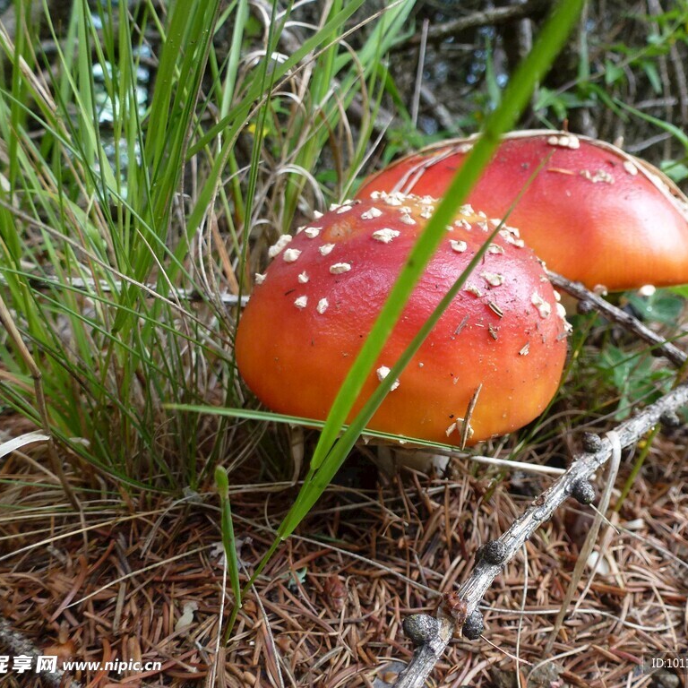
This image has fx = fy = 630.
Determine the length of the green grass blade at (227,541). Around 5.5 cm.
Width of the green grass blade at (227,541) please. Around 0.4 cm.
